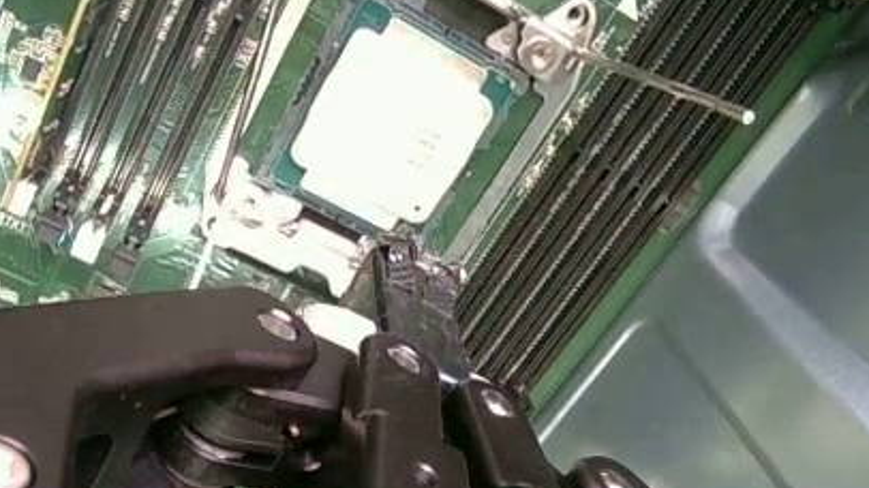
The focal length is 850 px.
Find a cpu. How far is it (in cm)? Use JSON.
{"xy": [394, 127], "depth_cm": 21.8}
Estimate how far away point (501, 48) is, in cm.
21.4
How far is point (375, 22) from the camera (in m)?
0.207
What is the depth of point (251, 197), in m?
0.229
